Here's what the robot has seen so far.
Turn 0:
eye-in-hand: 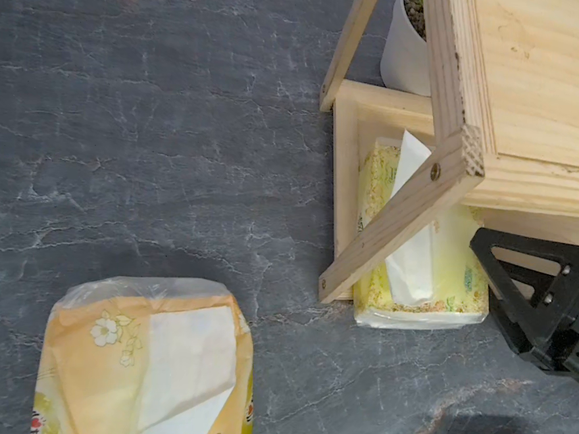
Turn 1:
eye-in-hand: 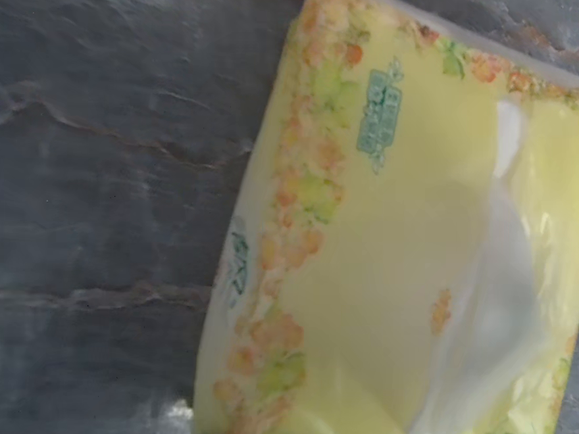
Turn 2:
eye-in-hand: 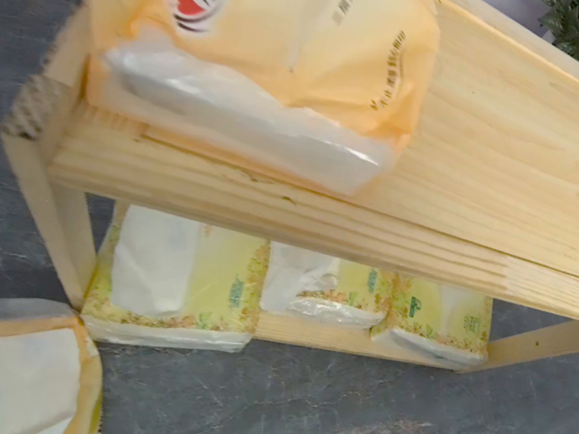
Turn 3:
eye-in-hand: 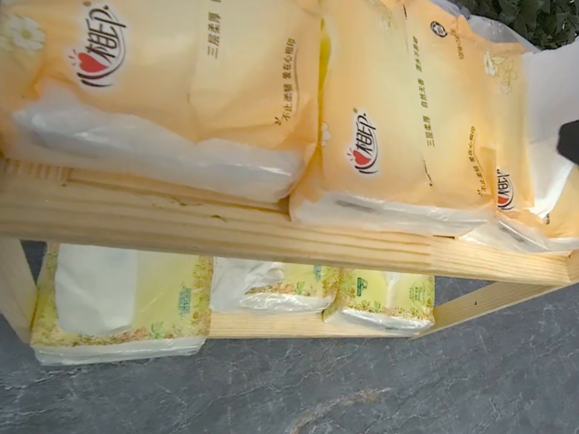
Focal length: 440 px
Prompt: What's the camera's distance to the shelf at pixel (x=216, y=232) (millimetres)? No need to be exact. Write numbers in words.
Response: two hundred two millimetres

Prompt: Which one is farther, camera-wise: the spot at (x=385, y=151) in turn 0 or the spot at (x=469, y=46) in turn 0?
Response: the spot at (x=385, y=151) in turn 0

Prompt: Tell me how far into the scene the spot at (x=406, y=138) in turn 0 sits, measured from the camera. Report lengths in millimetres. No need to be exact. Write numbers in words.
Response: three hundred fifteen millimetres

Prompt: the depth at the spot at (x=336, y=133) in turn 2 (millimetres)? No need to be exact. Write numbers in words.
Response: one hundred fifty-two millimetres

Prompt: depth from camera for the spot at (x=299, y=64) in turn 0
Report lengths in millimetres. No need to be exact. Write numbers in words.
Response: four hundred twenty-two millimetres

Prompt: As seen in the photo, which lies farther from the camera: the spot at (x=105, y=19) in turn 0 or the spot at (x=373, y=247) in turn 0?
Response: the spot at (x=105, y=19) in turn 0

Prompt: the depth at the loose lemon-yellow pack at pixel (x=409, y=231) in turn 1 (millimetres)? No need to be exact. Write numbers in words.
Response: ninety-five millimetres

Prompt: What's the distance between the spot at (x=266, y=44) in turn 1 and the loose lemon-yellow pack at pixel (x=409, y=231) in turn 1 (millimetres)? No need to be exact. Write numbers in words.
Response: sixty-seven millimetres

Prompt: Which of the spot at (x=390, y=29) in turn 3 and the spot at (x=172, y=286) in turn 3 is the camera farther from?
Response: the spot at (x=172, y=286) in turn 3

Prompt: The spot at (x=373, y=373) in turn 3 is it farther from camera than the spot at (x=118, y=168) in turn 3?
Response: yes

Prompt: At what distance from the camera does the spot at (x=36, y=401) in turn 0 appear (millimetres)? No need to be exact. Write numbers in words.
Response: two hundred eighty-five millimetres

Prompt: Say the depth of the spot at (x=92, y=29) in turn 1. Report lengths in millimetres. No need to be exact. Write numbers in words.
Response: one hundred twenty-three millimetres

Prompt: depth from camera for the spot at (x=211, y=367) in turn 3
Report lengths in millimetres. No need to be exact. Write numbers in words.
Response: three hundred ninety-one millimetres

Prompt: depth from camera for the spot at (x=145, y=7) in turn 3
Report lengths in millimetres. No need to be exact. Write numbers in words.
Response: one hundred seventy-three millimetres

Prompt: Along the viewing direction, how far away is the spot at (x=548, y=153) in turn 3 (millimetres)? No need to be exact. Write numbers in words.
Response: two hundred twenty-six millimetres

